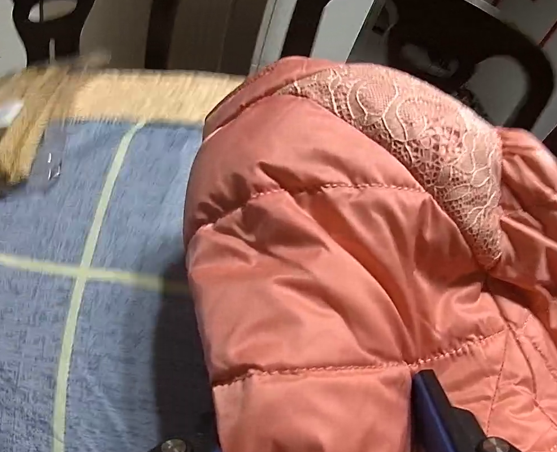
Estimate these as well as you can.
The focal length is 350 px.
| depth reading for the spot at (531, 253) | 105 mm |
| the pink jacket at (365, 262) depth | 102 mm |
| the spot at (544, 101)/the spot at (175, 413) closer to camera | The spot at (175, 413) |
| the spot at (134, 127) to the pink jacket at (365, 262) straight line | 256 mm |
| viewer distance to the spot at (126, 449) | 149 mm |
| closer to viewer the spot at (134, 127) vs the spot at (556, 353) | The spot at (556, 353) |
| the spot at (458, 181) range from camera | 109 mm |
